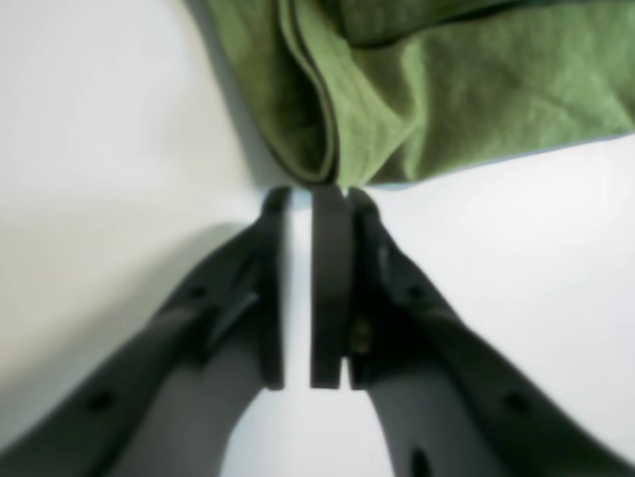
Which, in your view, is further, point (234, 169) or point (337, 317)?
point (234, 169)

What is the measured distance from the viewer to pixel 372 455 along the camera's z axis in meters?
0.133

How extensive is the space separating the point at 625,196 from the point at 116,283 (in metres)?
0.155

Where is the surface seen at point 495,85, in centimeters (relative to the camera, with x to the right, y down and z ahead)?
(5.1, -4.3, 13.5)

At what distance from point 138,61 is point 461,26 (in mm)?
94

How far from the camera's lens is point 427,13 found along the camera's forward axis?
13.6 centimetres

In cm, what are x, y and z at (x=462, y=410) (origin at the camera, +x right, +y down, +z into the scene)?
(1.9, 2.3, 6.1)

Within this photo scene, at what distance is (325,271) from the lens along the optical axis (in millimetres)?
90

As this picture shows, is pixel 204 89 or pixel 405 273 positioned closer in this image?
pixel 405 273

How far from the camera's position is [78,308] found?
13.6cm

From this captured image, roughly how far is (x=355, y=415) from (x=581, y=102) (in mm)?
111

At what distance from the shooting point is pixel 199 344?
73 mm

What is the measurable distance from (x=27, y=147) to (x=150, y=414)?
0.371ft

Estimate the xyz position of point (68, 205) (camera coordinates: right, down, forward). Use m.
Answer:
(-0.073, -0.010, 0.137)

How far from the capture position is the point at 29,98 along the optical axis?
0.456ft

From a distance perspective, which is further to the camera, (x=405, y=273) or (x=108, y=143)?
(x=108, y=143)

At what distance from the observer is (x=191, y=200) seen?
0.449ft

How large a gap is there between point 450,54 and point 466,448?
0.113 meters

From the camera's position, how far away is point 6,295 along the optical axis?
0.136m

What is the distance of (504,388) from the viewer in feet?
0.206

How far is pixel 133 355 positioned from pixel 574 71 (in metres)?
0.134
